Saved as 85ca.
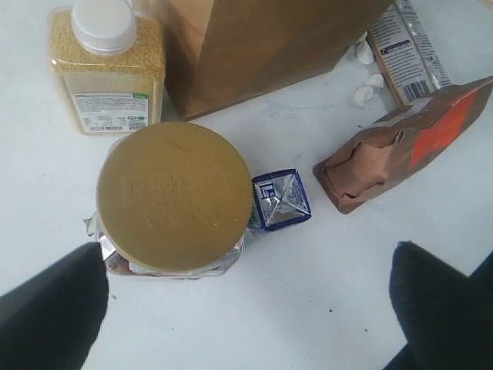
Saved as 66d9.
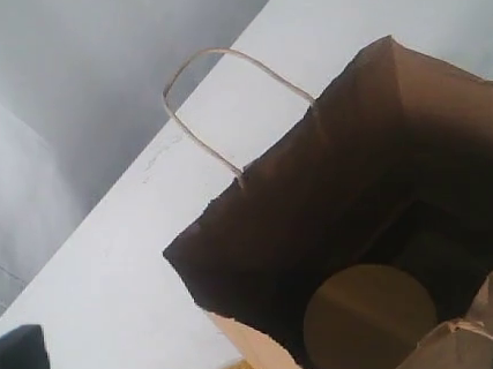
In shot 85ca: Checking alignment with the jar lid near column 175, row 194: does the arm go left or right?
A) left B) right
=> A)
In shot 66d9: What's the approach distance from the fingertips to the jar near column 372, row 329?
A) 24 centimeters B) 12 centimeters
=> A)
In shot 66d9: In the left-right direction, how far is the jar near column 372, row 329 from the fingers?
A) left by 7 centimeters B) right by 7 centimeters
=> B)
